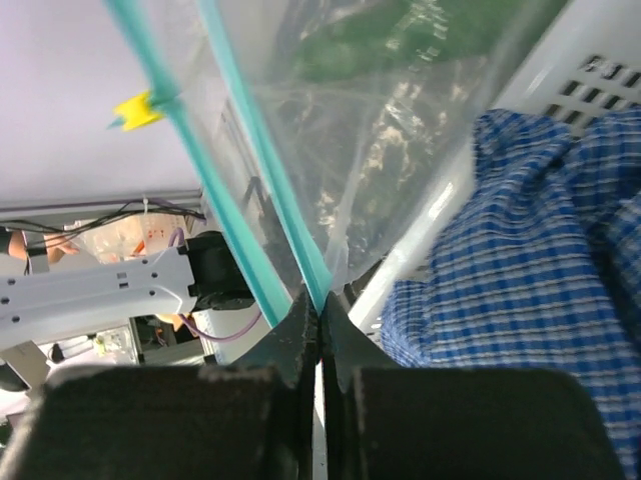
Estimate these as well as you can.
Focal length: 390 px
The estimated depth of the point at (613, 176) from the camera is 14 cm.
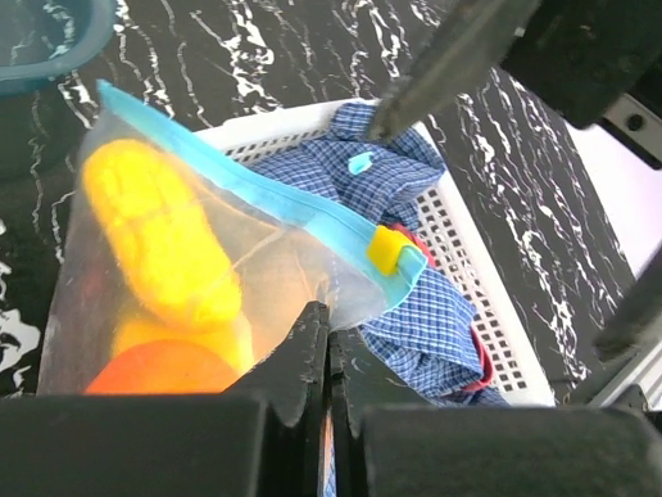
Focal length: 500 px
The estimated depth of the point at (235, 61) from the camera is 51 cm.
